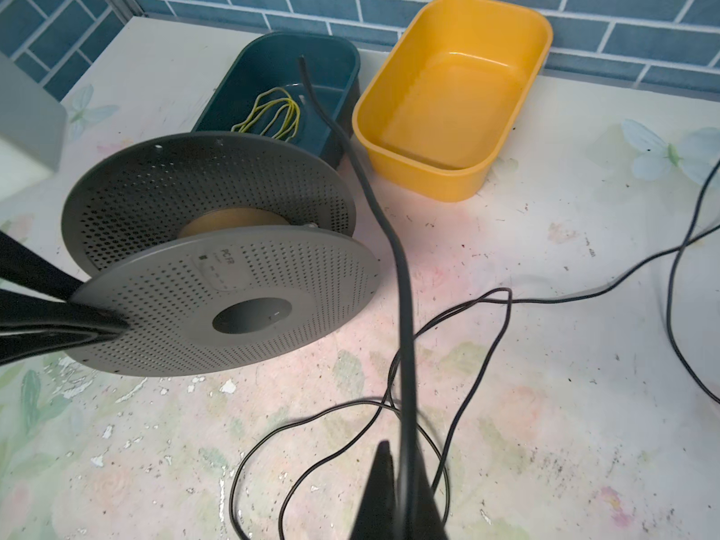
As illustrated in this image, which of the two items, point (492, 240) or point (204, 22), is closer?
point (492, 240)

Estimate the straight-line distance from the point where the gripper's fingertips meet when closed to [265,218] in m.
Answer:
0.18

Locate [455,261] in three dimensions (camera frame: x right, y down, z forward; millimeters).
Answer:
(106, -8, 325)

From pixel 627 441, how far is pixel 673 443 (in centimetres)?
3.6

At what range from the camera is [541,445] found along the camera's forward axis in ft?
0.81

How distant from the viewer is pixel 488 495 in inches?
9.52

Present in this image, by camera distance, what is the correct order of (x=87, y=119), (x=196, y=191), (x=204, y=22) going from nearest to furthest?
(x=196, y=191), (x=87, y=119), (x=204, y=22)

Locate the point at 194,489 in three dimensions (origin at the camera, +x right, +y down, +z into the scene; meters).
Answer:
(-0.155, 0.194, 0.299)

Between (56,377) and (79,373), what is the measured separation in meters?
0.03

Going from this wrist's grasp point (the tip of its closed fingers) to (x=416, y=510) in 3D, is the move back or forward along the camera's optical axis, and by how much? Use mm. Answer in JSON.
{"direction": "back", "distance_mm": 28}

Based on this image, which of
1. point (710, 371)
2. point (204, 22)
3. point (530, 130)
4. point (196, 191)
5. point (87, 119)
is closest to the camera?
point (196, 191)

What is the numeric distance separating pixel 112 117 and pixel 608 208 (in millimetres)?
715

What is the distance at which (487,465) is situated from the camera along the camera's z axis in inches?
9.84

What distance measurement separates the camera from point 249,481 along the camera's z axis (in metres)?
0.29

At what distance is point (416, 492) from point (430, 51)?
49.1 cm

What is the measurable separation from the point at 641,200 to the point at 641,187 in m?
0.02

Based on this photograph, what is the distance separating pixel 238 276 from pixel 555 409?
279 millimetres

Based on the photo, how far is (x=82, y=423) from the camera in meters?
0.35

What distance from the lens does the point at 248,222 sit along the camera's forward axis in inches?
8.85

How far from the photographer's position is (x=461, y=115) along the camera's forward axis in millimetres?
392

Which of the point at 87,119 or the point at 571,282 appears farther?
the point at 87,119

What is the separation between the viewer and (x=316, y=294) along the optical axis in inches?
8.87

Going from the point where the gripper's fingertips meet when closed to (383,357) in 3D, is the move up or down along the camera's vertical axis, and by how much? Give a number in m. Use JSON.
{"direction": "down", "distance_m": 0.029}

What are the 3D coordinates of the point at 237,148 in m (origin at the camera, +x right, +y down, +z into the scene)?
(-0.073, -0.069, 0.198)

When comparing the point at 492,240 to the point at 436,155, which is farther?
the point at 436,155

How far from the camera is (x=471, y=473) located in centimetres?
25.0

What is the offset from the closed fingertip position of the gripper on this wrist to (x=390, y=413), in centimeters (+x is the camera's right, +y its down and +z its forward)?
(2.0, 7.4, 19.1)
